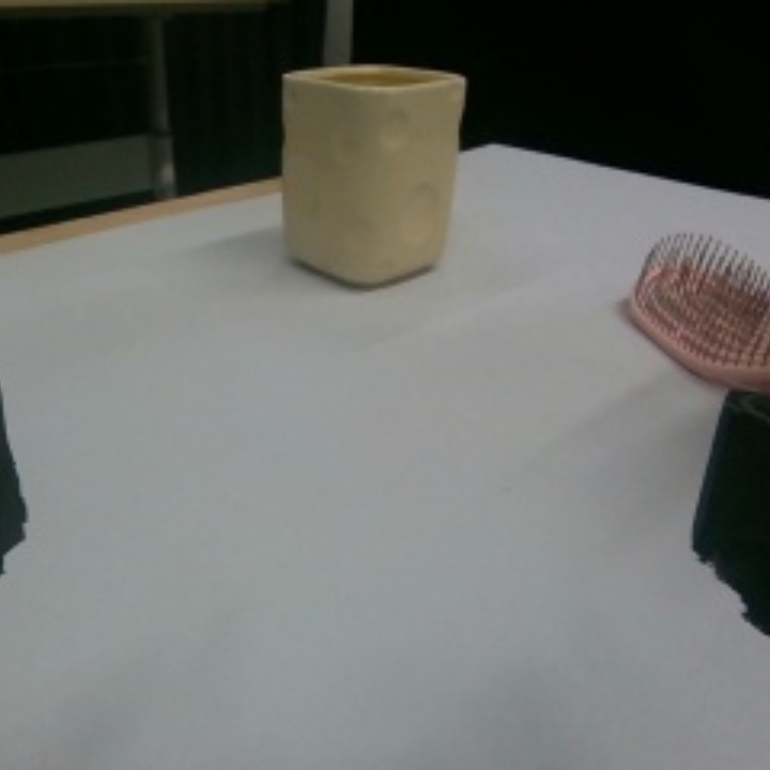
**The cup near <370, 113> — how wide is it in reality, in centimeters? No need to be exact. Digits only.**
10

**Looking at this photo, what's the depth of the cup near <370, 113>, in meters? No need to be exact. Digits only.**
0.35

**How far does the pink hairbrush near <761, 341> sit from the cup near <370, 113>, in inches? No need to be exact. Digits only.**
9

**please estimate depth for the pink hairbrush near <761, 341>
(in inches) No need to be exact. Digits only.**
13

